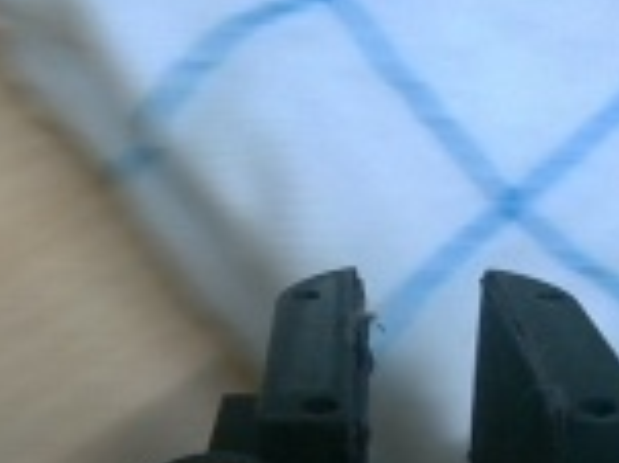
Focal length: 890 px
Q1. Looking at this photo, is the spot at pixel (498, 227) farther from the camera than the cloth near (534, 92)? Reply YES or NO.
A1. NO

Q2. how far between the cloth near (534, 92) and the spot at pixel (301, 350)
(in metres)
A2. 0.088

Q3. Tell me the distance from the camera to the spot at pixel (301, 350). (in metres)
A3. 0.084

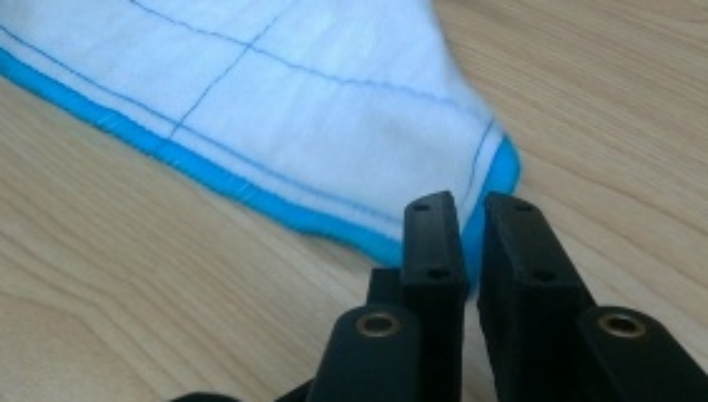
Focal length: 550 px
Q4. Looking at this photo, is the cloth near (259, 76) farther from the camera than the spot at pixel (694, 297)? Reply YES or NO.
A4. YES

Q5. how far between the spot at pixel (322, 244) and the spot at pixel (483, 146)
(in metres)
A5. 0.045

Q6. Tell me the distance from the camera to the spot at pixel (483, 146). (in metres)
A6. 0.129

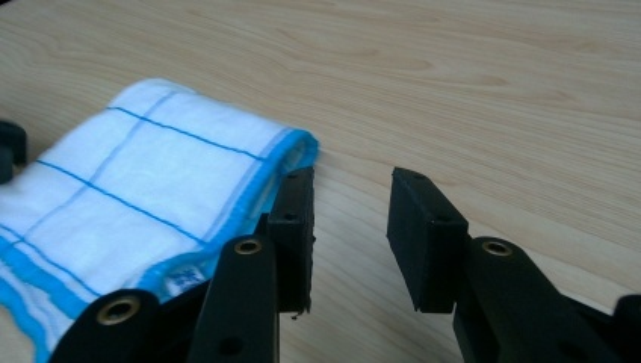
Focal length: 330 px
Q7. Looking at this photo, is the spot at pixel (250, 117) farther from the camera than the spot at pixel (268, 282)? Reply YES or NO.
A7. YES

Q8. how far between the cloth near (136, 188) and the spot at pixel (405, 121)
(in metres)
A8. 0.155

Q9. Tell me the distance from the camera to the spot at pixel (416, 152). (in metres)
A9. 0.184

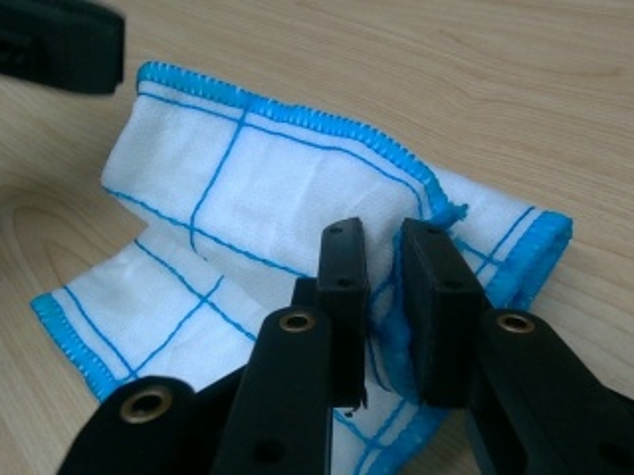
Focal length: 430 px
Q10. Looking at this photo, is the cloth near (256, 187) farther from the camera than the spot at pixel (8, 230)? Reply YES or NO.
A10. NO

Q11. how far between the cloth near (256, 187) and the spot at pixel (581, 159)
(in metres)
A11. 0.133

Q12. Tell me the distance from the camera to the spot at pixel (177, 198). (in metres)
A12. 0.128

